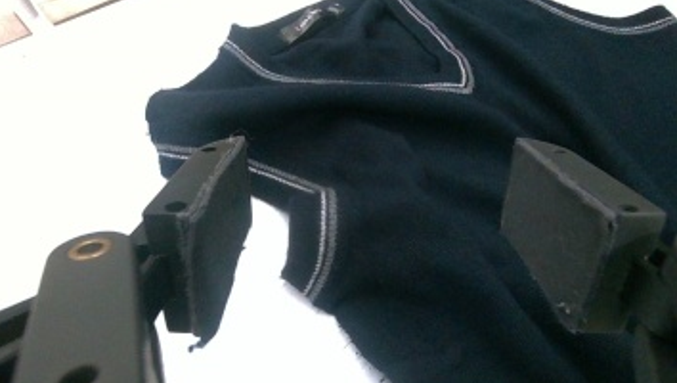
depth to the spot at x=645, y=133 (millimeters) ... 285
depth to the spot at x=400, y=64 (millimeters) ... 325
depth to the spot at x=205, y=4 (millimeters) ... 420
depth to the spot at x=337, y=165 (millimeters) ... 256
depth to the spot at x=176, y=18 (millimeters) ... 408
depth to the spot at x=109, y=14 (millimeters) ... 411
